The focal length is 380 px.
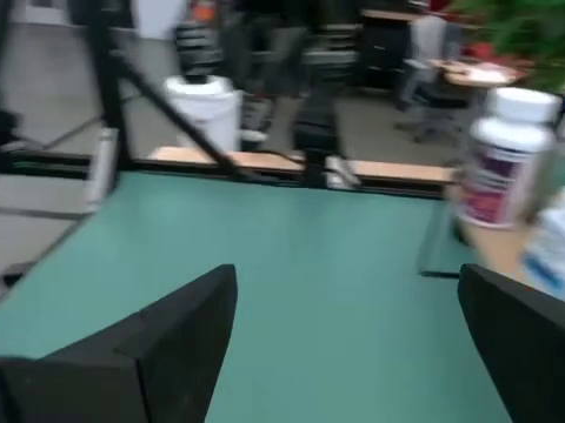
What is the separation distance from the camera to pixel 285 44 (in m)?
0.345

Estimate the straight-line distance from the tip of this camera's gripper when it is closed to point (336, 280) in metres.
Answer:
0.416

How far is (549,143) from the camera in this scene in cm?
33.0

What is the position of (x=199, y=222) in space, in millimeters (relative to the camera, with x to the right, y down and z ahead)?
(-131, 18, 620)

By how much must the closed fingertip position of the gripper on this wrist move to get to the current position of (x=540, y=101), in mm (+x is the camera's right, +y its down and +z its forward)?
(206, -114, 205)

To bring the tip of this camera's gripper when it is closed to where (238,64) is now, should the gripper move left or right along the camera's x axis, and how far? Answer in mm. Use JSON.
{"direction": "left", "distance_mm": 57}

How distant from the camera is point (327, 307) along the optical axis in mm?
472

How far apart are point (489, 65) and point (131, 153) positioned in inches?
104.68

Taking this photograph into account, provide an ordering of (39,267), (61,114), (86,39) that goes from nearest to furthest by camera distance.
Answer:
(39,267)
(86,39)
(61,114)

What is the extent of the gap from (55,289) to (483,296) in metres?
0.519

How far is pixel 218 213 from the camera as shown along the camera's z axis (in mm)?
645

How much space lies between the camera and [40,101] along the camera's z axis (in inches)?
139.98

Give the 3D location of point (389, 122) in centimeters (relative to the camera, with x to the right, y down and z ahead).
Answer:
(99.8, -82.9, 349.3)

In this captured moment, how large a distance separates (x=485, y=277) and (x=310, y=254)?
474mm

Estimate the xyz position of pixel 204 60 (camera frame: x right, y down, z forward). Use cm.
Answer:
(-7.6, -14.8, 37.9)

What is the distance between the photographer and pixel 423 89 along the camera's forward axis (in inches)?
123.13

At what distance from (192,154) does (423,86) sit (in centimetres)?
283.0

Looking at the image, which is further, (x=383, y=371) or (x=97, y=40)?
(x=97, y=40)

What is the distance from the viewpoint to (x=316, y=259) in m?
0.551

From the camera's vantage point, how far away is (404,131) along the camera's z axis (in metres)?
3.342

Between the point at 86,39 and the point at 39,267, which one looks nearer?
the point at 39,267

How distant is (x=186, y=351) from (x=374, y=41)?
3.827 meters

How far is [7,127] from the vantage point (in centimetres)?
72.0

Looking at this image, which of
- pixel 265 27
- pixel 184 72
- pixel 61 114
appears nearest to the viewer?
pixel 265 27

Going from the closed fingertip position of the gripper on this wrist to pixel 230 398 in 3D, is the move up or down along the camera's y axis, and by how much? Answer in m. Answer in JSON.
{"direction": "down", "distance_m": 0.162}

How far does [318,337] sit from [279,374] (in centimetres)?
6.4
